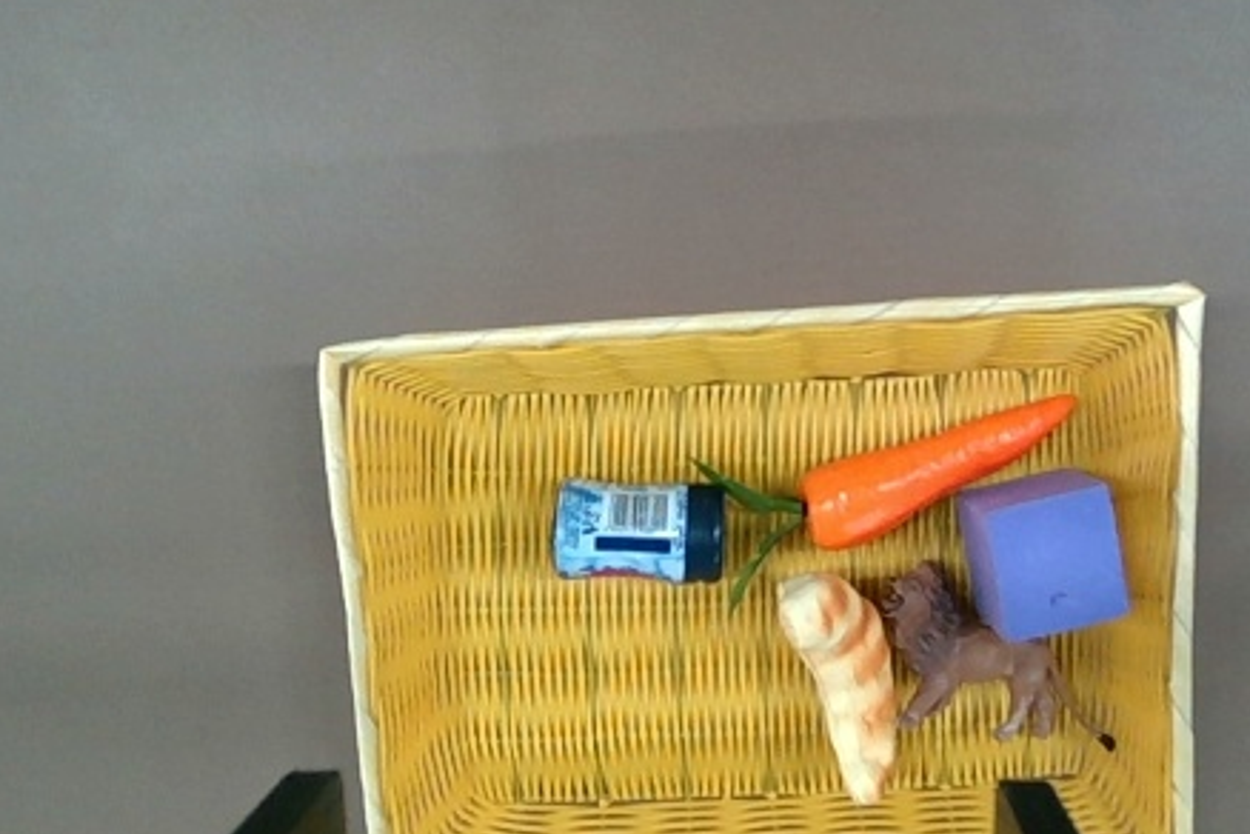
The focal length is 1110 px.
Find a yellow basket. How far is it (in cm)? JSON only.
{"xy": [597, 755], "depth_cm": 55.8}
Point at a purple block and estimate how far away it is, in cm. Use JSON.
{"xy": [1043, 541], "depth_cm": 48.8}
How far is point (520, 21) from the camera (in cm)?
52.0
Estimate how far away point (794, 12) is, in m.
0.52
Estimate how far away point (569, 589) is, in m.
0.55
